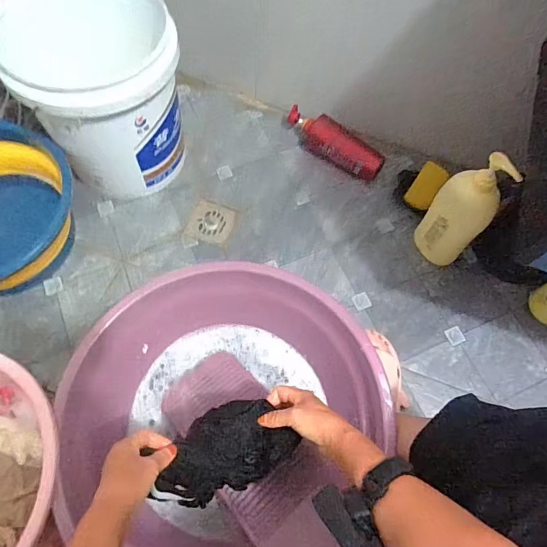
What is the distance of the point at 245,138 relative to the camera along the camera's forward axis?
1052 millimetres

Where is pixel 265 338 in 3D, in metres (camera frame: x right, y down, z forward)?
(-0.015, 0.125, 0.778)

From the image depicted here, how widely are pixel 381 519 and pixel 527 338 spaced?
640 mm

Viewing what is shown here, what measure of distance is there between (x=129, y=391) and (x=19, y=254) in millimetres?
496

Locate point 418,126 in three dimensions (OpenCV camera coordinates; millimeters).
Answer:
(343, -349, 956)

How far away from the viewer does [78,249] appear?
0.878 metres

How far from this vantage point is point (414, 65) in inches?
35.95

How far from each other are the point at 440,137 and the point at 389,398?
0.646m

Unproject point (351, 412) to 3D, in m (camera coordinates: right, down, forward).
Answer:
(0.128, 0.230, 0.665)

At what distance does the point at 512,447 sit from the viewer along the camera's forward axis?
391 millimetres

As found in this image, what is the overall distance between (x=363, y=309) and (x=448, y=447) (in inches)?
15.77

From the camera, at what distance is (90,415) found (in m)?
0.630

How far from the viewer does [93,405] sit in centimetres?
63.6

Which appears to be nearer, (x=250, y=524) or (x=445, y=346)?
(x=250, y=524)

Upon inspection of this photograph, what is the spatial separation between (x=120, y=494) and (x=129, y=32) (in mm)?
730

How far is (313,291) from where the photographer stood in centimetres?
68.2

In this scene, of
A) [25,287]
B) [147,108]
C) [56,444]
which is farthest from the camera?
[25,287]

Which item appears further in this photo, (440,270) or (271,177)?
(271,177)

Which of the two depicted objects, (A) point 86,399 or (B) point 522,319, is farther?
(B) point 522,319

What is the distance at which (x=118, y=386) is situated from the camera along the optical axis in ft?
2.241

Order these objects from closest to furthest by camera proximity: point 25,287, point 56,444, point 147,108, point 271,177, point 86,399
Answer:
point 56,444, point 86,399, point 147,108, point 25,287, point 271,177

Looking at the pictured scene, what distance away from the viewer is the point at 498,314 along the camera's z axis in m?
0.858

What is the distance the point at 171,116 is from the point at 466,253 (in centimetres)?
71.3
